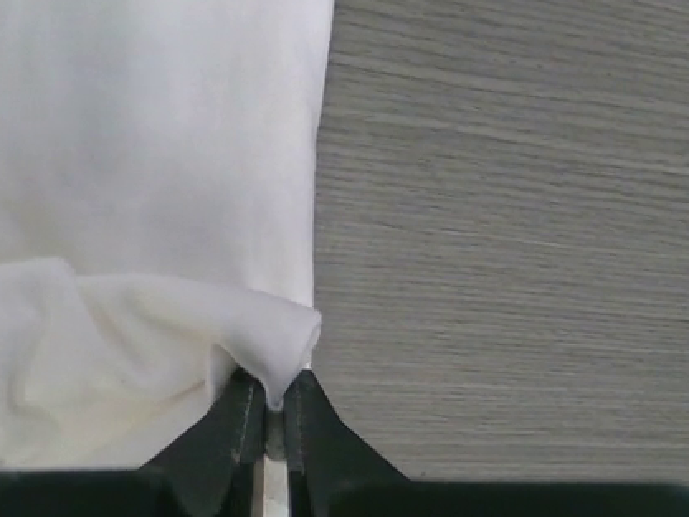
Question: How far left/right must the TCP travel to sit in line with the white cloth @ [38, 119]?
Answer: Left by 59 millimetres

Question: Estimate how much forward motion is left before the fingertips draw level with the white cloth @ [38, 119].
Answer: 55 millimetres

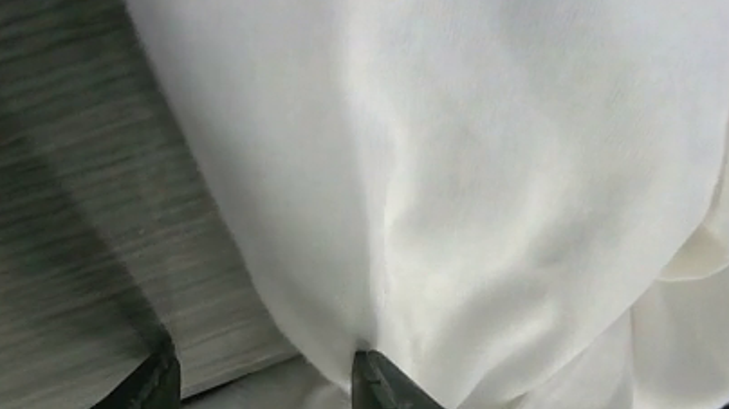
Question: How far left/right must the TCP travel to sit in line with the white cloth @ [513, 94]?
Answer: Right by 41 millimetres

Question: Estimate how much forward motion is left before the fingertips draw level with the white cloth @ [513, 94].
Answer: 14 millimetres

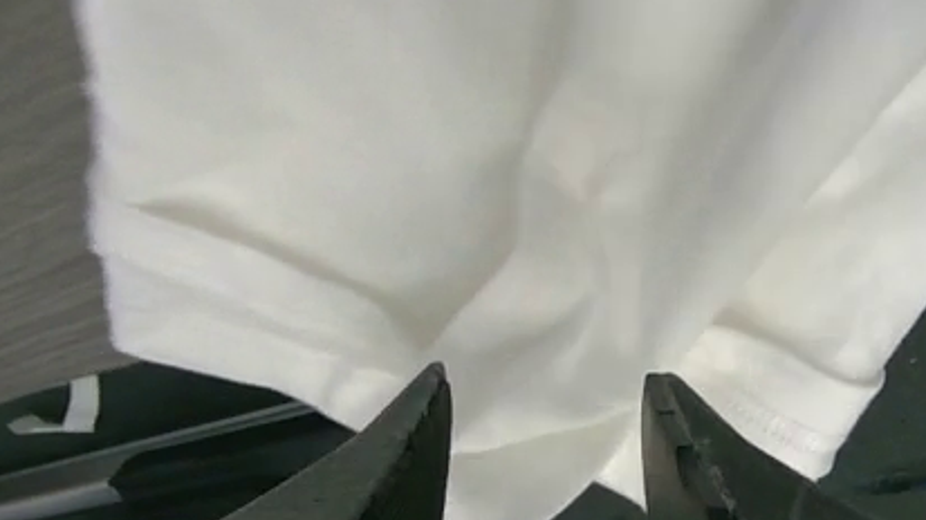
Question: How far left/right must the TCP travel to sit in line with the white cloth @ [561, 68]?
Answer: Right by 2 millimetres

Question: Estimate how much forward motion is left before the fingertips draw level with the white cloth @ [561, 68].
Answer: 76 millimetres

